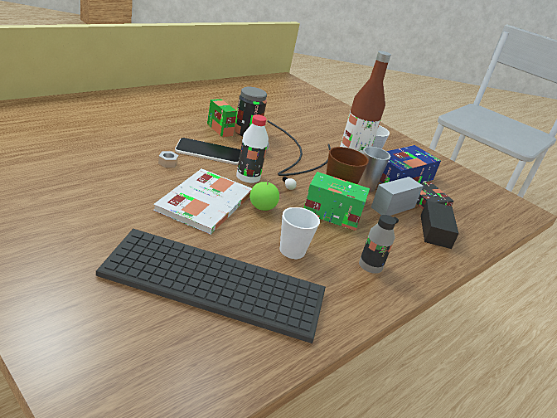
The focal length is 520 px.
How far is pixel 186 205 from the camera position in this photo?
1027mm

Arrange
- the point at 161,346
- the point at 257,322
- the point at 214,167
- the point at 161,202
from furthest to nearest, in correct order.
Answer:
the point at 214,167 > the point at 161,202 > the point at 257,322 > the point at 161,346

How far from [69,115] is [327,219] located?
690 millimetres

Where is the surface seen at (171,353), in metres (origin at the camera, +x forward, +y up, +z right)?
(0.733, -0.203, -0.150)

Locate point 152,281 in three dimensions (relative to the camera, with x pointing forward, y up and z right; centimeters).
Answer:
(82.2, -11.4, -19.9)

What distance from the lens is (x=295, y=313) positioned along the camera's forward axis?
826mm

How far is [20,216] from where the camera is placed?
92.0 centimetres

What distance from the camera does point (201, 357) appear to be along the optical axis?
739mm

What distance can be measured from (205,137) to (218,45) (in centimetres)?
45.4

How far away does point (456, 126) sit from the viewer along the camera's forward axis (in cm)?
230.1

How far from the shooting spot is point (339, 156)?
46.88 inches

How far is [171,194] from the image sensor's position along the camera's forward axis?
104.8cm

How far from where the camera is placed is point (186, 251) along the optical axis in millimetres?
902

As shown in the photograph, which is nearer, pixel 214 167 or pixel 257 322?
pixel 257 322

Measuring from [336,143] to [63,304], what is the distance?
903 millimetres

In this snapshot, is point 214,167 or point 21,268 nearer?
point 21,268

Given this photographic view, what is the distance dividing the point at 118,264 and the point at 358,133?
660mm

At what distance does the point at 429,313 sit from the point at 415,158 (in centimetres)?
79.6

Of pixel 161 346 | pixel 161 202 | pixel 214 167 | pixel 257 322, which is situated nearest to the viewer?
pixel 161 346

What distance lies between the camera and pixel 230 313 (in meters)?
0.807

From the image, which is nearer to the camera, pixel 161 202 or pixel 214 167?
pixel 161 202

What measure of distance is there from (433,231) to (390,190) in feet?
0.424

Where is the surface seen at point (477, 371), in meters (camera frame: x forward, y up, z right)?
(1.707, -0.530, 0.649)
